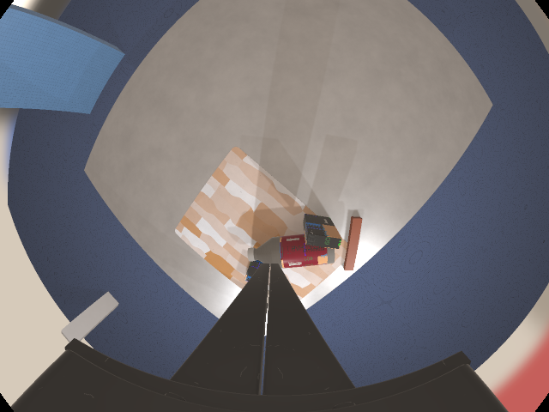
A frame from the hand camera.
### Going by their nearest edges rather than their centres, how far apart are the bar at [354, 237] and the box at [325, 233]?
2 inches.

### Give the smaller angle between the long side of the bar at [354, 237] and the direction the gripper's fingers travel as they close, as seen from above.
89°.

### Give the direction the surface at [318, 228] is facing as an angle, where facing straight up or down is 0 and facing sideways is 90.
90°.

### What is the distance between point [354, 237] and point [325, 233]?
6 inches.

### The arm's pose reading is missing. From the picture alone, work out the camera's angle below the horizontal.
76°.

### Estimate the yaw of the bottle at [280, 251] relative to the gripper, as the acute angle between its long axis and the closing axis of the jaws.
8°.

